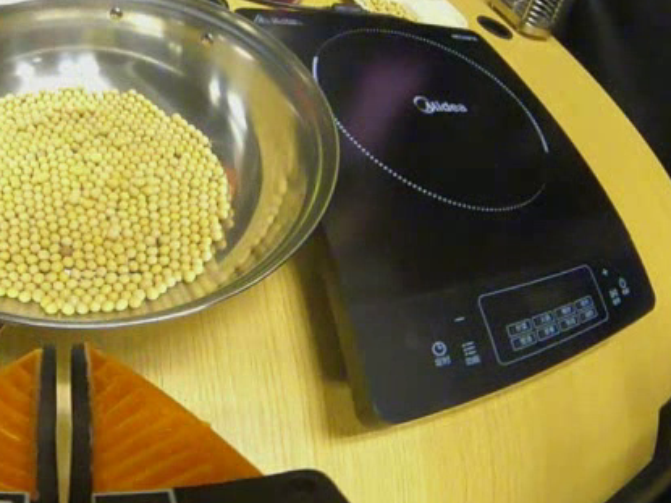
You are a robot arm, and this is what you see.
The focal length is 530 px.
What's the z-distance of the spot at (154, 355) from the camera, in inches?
Estimated at 9.3 inches.
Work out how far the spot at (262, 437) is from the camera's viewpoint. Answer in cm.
23.6 centimetres or so.
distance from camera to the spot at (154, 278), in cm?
Approximately 25.2 centimetres.
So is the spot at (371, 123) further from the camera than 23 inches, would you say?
no
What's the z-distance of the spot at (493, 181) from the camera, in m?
0.336 metres or so.
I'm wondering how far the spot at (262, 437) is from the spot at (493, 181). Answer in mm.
221 millimetres or so.
